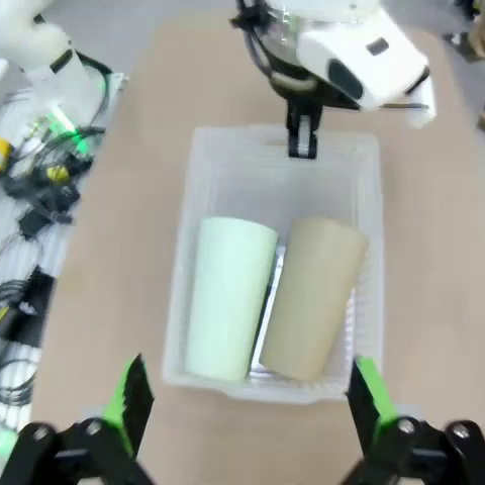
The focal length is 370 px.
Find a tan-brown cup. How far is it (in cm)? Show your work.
Location: (325, 248)
Edge pixels: (291, 377), (334, 220)
Span in pixels = sqrt((334 - 291)^2 + (377 - 220)^2) = 163 px
Actual span ≈ 15.4 cm
Distance from the camera = focal length * actual span / span in pixels = 370 * 15.4 / 163 = 35.0 cm
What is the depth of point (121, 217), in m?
0.48
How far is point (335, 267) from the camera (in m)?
0.34
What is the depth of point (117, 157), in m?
0.52
